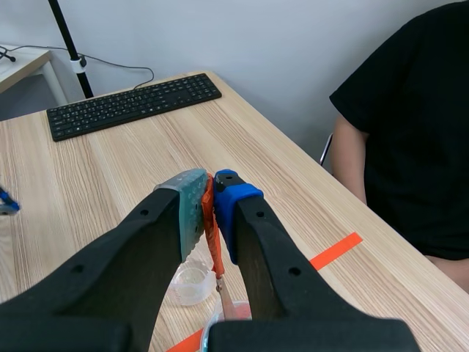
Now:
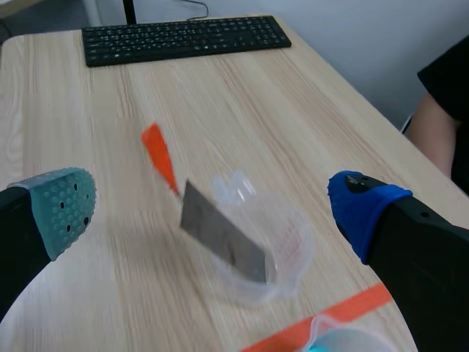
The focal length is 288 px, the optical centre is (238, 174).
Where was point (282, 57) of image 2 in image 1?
[214, 107]
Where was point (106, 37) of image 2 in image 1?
[68, 114]
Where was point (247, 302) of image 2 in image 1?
[189, 303]
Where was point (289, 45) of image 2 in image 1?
[220, 96]
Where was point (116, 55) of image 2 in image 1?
[77, 128]
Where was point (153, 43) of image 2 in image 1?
[107, 113]
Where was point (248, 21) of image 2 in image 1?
[185, 81]
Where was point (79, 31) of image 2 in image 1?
[44, 112]
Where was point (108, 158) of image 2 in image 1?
[78, 213]
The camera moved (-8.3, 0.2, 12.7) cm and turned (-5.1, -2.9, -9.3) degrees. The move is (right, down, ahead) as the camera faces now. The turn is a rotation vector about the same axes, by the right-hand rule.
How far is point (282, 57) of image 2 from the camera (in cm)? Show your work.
Same point in image 1: (214, 107)
Lens distortion: small
Without the rotation = (214, 107) rotated by (5.1, 2.9, 9.3) degrees = (242, 78)
Disparity in x = 242 − 282 = -40 px
Pixels from centre = 242 − 238 = 4 px
Depth = (focal length × move right − pixels from centre × move ahead) ÷ disparity = (288 × (-8.3) − 4 × 12.7) ÷ (-40) = (-2390.4 − 50.8) ÷ (-40) = -2441.2 ÷ (-40) = 61.0 cm
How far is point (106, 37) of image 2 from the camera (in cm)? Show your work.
Same point in image 1: (68, 114)
Lens distortion: small
Without the rotation = (68, 114) rotated by (5.1, 2.9, 9.3) degrees = (97, 63)
Disparity in y = 63 − 37 = 26 px
Pixels from centre = 63 − 174 = -111 px
Depth = (focal length × move down − pixels from centre × move ahead) ÷ disparity = (288 × 0.2 − (-111) × 12.7) ÷ 26 = (57.6 − (-1409.7)) ÷ 26 = 1467.3 ÷ 26 = 56.4 cm
